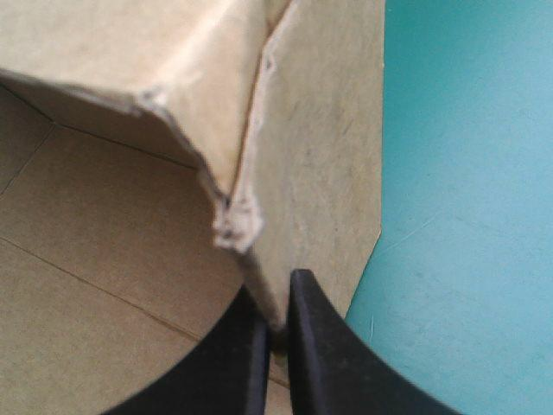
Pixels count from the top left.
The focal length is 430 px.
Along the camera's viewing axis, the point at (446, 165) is 26 centimeters out.
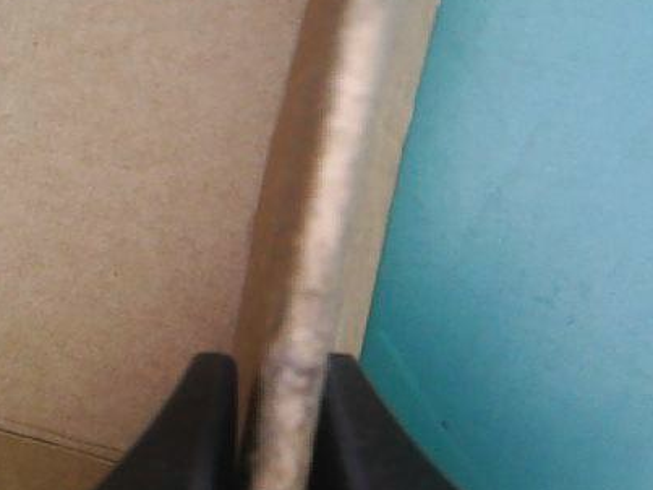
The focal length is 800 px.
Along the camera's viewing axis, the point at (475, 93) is 18 centimeters out.
